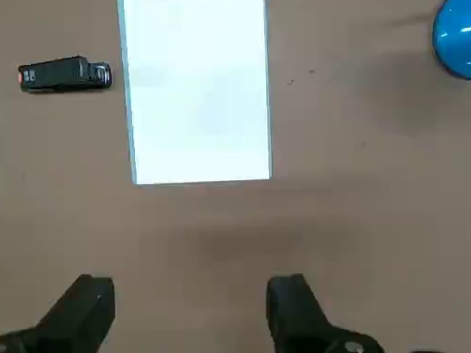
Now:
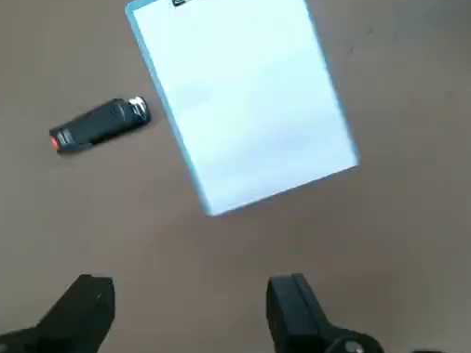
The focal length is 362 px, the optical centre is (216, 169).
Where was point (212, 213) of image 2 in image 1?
[137, 182]
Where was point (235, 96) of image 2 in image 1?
[186, 89]
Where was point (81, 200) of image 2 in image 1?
[30, 136]
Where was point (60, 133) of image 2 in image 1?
[27, 72]
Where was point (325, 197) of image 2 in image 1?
[236, 197]
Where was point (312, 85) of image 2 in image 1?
[251, 100]
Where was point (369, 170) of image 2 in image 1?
[278, 185]
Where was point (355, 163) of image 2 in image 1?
[268, 176]
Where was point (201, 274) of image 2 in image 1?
[113, 232]
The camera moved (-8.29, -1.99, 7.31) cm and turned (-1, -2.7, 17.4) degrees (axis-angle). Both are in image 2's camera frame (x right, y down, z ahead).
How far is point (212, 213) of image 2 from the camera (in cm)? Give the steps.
Same point in image 1: (137, 182)
Lens distortion: small
Corrected for the turn = (137, 182) rotated by (1, 2.7, -17.4) degrees = (161, 196)
Parallax in x = 161 − 212 = -51 px
Pixels from centre = 161 − 216 = -55 px
Depth = (focal length × move right − pixels from centre × move ahead) / parallax = (362 × (-8.29) − (-55) × 7.31) / (-51) = (-3000.98 − (-402.05)) / (-51) = -2598.93 / (-51) = 51.0 cm
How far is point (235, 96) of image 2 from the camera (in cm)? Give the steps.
Same point in image 1: (186, 89)
Lens distortion: small
Corrected for the turn = (186, 89) rotated by (1, 2.7, -17.4) degrees = (179, 93)
Parallax in x = 179 − 235 = -56 px
Pixels from centre = 179 − 216 = -37 px
Depth = (focal length × move right − pixels from centre × move ahead) / parallax = (362 × (-8.29) − (-37) × 7.31) / (-56) = (-3000.98 − (-270.47)) / (-56) = -2730.51 / (-56) = 48.8 cm
